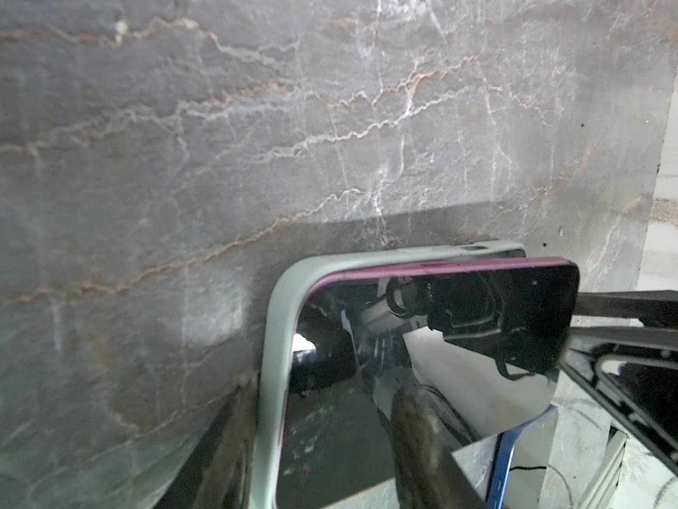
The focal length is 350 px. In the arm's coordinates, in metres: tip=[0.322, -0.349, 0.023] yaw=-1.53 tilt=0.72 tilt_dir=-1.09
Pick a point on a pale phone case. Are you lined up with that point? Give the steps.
Pale phone case: at (275, 322)
Going straight down, the gripper lands at: (312, 401)
Offset right in the image ~ -0.006 m
Offset up in the image ~ 0.021 m
Image right, in the arm's axes = (cos(yaw), sin(yaw)) = (cos(-1.53), sin(-1.53)) = (0.041, -0.999)
Image up, in the arm's axes = (-sin(yaw), cos(yaw)) = (0.999, 0.041)
Move = offset right * image right + offset up * image up = -0.006 * (0.041, -0.999) + 0.021 * (0.999, 0.041) = (0.021, 0.007) m
Goal = tip + move = (0.322, -0.349) + (0.021, 0.007) = (0.343, -0.342) m
Length of the move = sqrt(0.021**2 + 0.007**2) = 0.022 m
Lined up (within 0.02 m)? 0.022 >= 0.02, so no
